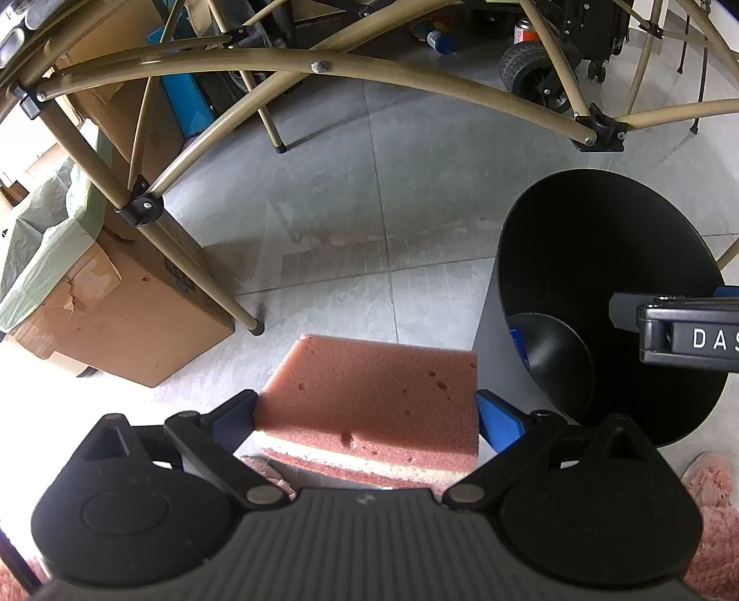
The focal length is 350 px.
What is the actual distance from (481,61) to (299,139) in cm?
57.3

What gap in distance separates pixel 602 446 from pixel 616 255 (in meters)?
0.316

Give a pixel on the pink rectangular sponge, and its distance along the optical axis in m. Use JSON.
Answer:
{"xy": [374, 389], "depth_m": 0.149}

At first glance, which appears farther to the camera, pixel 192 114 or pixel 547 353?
pixel 192 114

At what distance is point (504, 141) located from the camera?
61.5 centimetres

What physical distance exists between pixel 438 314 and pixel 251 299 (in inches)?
12.11

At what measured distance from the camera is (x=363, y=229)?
58.1cm

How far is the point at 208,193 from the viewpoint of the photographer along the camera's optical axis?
698mm

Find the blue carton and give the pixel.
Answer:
[516, 336]

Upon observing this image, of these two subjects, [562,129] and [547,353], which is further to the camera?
[547,353]

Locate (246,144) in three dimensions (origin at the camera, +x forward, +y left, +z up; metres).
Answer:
(0.747, 0.299, 0.407)

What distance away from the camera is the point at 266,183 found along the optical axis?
2.202ft

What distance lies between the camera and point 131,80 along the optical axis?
1.700 ft

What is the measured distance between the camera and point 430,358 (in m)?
0.167

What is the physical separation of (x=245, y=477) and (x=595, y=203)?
0.329 metres

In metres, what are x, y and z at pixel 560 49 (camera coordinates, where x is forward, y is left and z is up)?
(0.206, -0.173, 0.233)

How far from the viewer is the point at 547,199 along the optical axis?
247 millimetres

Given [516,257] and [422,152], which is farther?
[422,152]

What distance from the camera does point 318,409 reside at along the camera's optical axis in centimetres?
14.0
